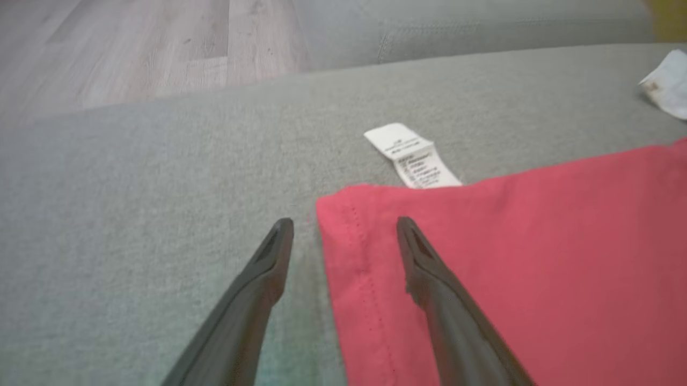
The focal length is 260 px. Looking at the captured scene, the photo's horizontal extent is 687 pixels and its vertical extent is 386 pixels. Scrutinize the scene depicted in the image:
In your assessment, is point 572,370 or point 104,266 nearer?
point 572,370

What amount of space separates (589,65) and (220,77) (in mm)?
881

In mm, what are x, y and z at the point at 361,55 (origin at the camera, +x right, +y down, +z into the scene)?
(25, -211, 366)

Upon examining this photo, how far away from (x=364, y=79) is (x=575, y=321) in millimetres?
193

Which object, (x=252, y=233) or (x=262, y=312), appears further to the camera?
(x=252, y=233)

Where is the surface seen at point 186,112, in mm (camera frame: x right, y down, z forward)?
(-110, -64, 181)

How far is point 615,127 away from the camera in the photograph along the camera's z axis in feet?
0.522

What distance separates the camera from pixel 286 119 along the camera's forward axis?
171 millimetres

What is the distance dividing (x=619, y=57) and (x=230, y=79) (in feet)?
2.848

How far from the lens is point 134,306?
10.4 centimetres

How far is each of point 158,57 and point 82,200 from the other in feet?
3.324

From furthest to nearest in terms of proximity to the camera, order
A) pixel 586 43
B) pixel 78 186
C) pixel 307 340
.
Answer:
pixel 586 43
pixel 78 186
pixel 307 340

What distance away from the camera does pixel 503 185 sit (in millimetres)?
131

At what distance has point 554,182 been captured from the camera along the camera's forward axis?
132 millimetres

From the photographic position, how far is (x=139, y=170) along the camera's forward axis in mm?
147

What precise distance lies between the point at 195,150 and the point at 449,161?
0.483 ft

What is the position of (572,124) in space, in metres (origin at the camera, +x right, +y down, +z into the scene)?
(0.146, -0.051, 0.161)

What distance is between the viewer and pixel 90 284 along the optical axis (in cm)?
10.9

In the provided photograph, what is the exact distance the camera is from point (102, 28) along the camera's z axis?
0.982 metres

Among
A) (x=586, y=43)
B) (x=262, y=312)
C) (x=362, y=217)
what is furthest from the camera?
(x=586, y=43)

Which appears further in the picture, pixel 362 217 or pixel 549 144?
pixel 549 144

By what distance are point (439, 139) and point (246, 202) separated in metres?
0.114

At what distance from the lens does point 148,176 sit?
143 mm
